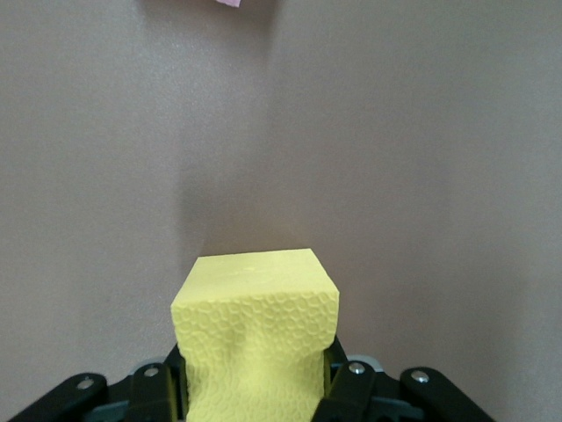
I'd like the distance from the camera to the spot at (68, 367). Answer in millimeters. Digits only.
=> 178
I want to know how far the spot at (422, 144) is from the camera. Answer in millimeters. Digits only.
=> 185
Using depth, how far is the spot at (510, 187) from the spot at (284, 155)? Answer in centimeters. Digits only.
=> 13.1
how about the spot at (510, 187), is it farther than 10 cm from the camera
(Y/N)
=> Y
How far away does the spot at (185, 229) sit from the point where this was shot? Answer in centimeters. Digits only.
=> 17.8
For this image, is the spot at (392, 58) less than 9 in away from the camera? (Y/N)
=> Y
